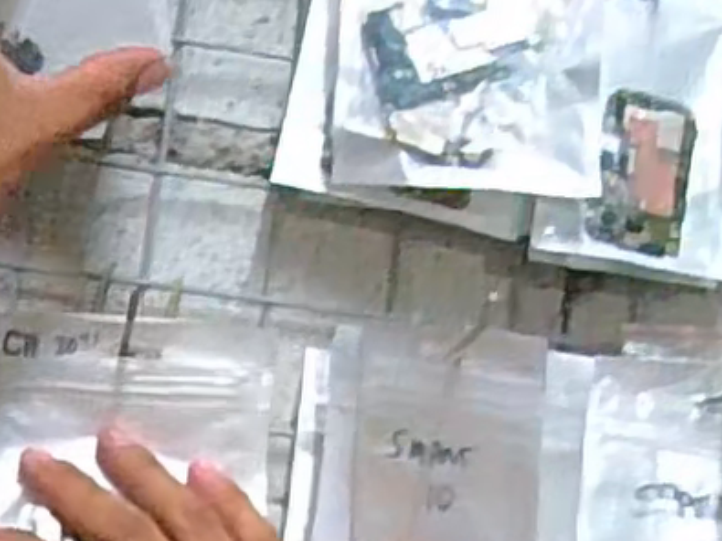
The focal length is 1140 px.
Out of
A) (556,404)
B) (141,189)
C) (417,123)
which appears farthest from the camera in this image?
(141,189)

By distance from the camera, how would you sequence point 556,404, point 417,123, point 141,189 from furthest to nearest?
point 141,189 → point 417,123 → point 556,404

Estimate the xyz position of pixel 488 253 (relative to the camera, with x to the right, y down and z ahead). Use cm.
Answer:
(5.6, -0.8, 50.8)

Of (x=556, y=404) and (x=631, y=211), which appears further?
(x=631, y=211)

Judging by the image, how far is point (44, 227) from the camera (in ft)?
1.58

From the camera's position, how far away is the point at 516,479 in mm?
396

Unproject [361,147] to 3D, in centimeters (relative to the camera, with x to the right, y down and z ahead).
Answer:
(0.0, -4.8, 44.3)

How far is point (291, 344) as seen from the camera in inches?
19.11

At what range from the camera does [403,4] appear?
17.86 inches

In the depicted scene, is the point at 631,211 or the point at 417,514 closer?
the point at 417,514

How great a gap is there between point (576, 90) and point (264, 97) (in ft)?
0.46

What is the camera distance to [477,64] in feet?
1.46

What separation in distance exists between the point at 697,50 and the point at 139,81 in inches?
9.23

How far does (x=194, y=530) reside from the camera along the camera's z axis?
426 millimetres

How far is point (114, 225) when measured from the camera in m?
0.49

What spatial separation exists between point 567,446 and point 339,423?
0.309 ft

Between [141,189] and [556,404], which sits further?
[141,189]

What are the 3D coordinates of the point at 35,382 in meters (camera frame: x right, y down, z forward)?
(-0.128, 0.044, 0.442)

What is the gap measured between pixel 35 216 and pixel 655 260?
0.26 m

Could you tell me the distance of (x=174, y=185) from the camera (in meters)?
0.49

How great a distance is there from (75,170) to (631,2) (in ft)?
0.81

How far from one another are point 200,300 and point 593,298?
6.83 inches

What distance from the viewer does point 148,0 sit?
0.43m
